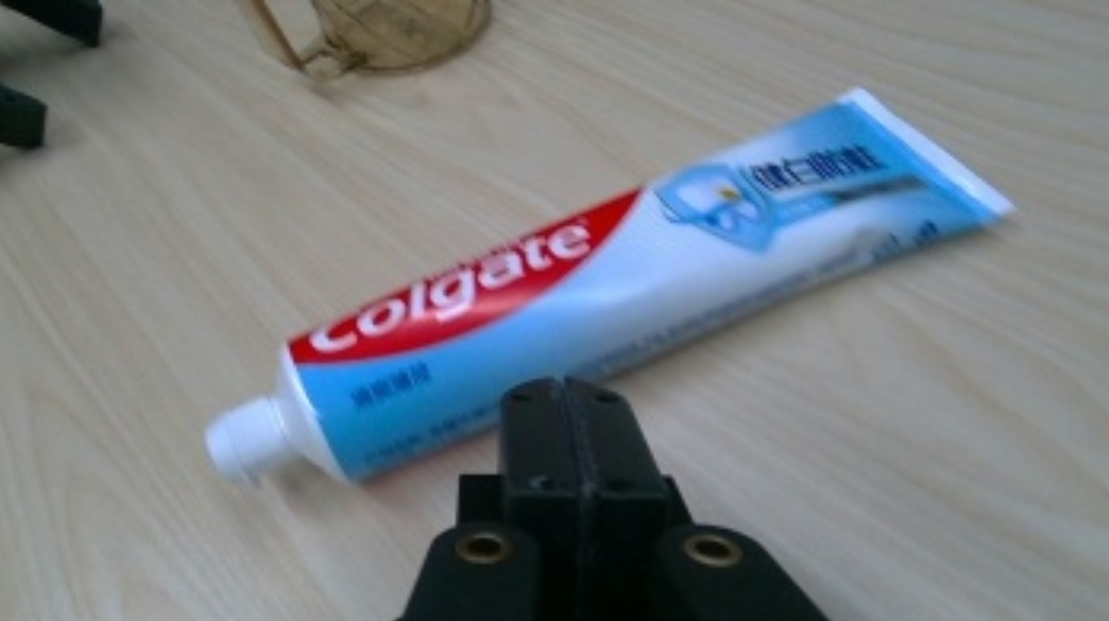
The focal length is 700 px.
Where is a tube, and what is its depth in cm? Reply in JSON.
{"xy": [613, 278], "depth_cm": 16.4}
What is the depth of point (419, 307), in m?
0.160
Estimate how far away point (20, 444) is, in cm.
20.5
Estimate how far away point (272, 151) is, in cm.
26.7
